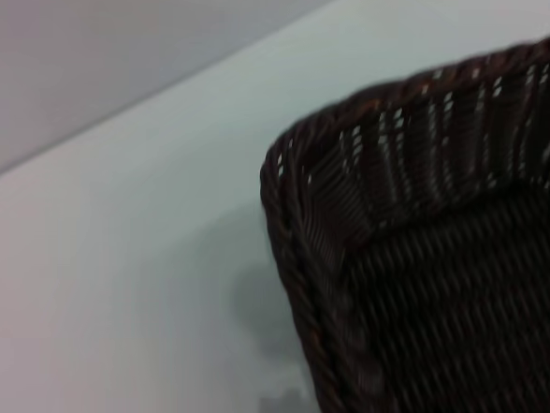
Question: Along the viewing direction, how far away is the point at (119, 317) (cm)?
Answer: ~36.3 cm

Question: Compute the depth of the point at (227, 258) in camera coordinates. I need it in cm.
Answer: ~36.7 cm

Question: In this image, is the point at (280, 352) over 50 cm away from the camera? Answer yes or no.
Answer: no

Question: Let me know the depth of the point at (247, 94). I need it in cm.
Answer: ~42.1 cm

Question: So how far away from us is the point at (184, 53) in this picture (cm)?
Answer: ~40.9 cm

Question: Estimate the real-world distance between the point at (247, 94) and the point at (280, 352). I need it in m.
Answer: ~0.191 m

